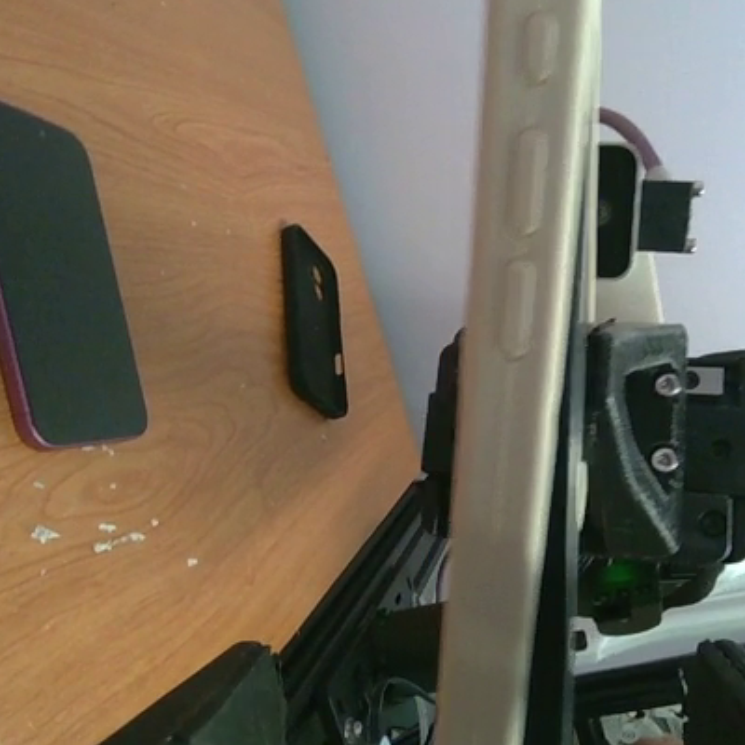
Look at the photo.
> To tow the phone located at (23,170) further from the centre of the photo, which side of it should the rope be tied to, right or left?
Left
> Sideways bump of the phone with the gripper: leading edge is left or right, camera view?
Left
